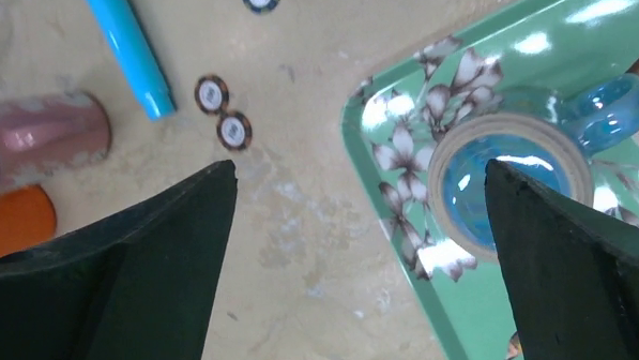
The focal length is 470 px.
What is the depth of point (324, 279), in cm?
43.4
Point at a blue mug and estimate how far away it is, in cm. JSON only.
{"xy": [546, 132], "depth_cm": 22.5}
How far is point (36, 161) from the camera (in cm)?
43.2
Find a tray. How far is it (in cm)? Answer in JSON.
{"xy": [634, 16], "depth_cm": 29.9}
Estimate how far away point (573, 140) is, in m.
0.22
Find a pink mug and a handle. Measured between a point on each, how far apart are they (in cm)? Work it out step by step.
Pink mug: pixel (19, 139), depth ~ 40.5 cm
Handle: pixel (611, 108), depth ~ 23.9 cm
Offset in the image plane ~ 43.2 cm
Depth offset = 40.5 - 23.9 = 16.6 cm
Distance = sqrt(offset in the image plane**2 + depth offset**2) = sqrt(43.2**2 + 16.6**2) = 46.3 cm
